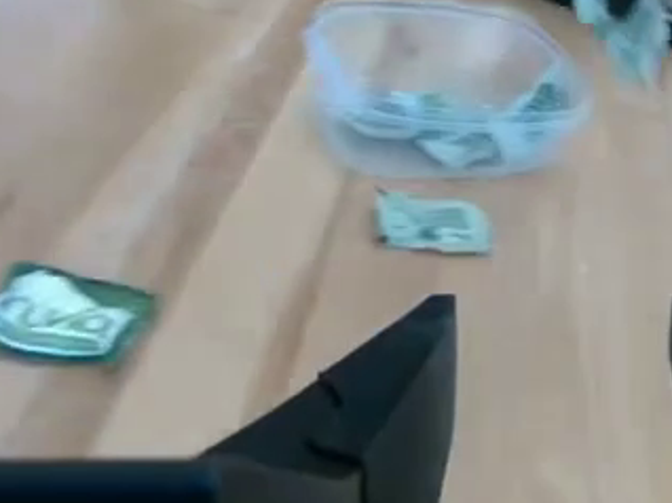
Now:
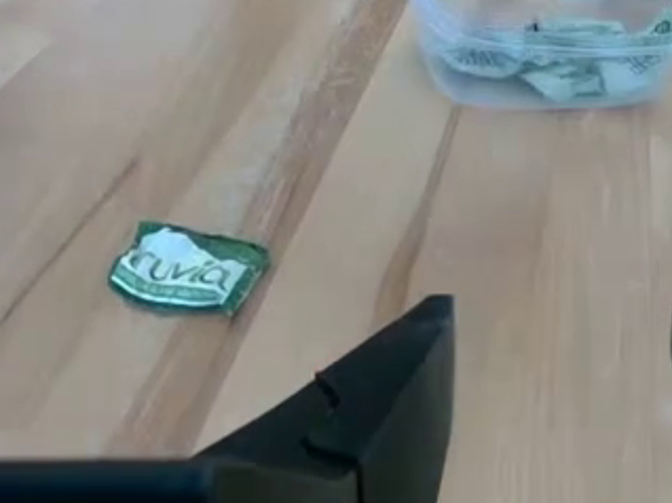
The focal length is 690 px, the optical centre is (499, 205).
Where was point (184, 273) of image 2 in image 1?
[61, 320]
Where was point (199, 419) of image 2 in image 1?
hidden
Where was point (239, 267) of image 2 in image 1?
[124, 315]
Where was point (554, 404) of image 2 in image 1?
hidden
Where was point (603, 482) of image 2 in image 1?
out of view
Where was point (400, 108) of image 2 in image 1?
[299, 158]
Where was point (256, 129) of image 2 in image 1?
[147, 170]
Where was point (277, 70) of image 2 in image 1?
[172, 110]
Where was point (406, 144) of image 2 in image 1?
[304, 195]
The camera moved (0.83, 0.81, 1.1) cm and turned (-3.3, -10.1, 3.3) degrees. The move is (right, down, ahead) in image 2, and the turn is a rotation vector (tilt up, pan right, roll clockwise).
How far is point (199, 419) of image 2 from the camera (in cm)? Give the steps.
Same point in image 1: hidden, so can't triangulate
Estimated depth: about 20.5 cm
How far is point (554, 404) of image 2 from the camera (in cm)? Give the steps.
Same point in image 1: hidden, so can't triangulate
Estimated depth: about 23.0 cm
